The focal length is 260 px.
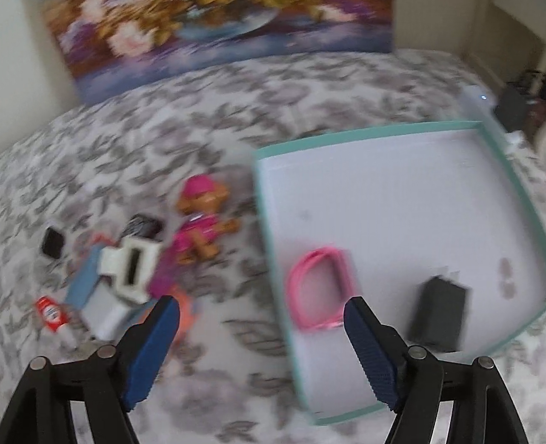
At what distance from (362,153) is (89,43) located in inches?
18.76

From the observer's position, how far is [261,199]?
8.30 inches

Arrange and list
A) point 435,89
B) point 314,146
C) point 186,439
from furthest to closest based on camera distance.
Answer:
point 435,89, point 314,146, point 186,439

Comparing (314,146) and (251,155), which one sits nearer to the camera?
(314,146)

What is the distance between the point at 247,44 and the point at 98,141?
0.935 ft

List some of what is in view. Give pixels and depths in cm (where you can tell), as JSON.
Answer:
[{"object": "black block", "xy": [439, 313], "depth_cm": 15.3}, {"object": "flower painting", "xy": [211, 0]}]

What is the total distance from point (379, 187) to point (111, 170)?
0.32 metres

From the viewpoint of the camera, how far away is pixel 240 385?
0.568ft

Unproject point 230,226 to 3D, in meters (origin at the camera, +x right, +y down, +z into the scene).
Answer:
(-0.037, 0.004, 0.226)

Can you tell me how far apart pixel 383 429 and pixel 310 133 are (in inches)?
11.68

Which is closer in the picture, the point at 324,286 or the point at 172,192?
the point at 324,286

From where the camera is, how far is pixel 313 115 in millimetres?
293

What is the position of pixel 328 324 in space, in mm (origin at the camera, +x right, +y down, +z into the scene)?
(40, 72, 174)

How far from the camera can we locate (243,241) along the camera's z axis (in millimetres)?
230

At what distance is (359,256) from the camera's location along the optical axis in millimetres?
209

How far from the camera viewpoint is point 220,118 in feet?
1.00

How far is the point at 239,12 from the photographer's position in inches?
12.08

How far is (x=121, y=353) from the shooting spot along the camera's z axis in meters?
0.07
